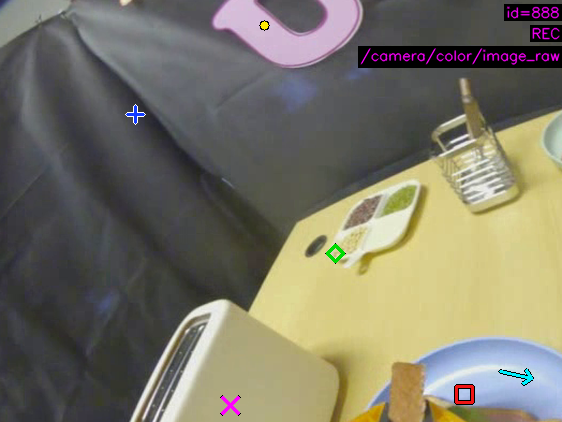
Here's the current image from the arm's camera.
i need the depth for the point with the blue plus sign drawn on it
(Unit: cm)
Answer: 99.5 centimeters
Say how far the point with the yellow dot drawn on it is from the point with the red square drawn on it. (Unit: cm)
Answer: 84.0 centimeters
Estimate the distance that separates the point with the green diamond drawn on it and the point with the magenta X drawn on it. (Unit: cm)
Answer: 34.9 centimeters
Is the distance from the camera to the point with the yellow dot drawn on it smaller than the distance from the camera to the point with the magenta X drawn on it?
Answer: No
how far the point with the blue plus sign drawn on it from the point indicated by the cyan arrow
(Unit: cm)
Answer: 115.4 centimeters
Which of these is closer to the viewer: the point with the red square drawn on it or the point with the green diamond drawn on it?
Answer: The point with the red square drawn on it
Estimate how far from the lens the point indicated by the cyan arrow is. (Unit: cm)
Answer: 17.2 centimeters
